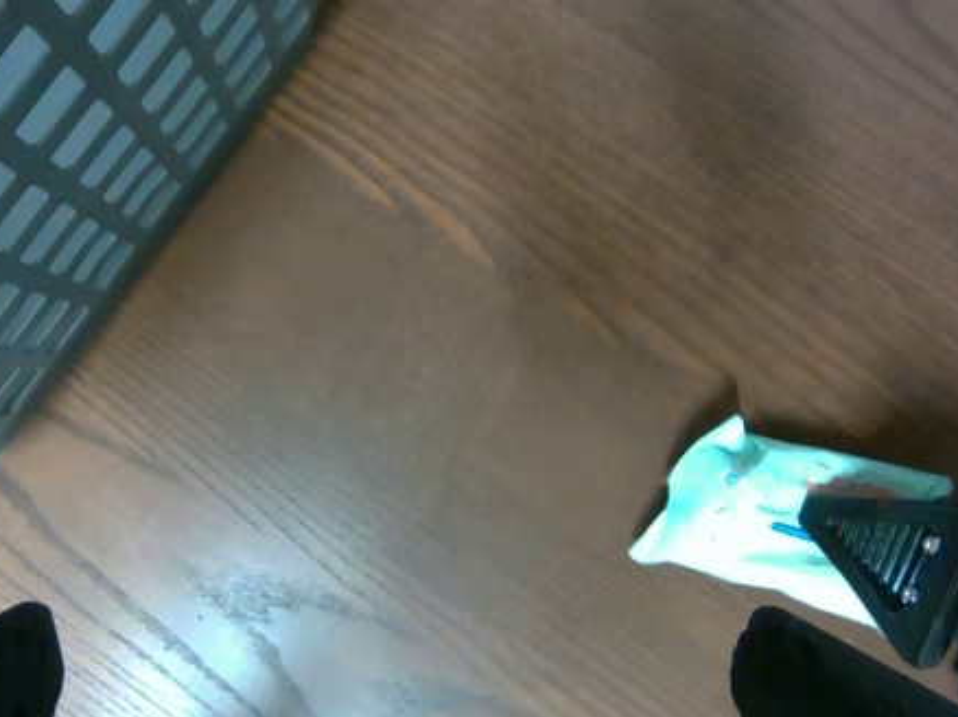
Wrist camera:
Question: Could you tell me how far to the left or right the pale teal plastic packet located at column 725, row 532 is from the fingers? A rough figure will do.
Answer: right: 160 mm

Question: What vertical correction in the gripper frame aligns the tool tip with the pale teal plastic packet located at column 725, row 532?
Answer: down: 137 mm

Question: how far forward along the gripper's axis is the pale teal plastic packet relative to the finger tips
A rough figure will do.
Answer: about 206 mm

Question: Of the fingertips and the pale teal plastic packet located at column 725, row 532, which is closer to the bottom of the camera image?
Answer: the fingertips

